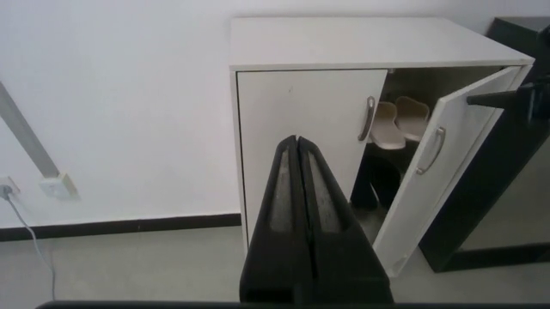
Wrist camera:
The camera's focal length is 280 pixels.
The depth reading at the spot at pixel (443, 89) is 26.0 inches.
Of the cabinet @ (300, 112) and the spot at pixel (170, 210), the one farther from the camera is the spot at pixel (170, 210).
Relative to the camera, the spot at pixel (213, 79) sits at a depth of 27.7 inches.
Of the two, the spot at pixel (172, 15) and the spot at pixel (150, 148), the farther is the spot at pixel (150, 148).
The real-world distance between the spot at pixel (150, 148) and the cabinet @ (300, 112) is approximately 21.1 inches.
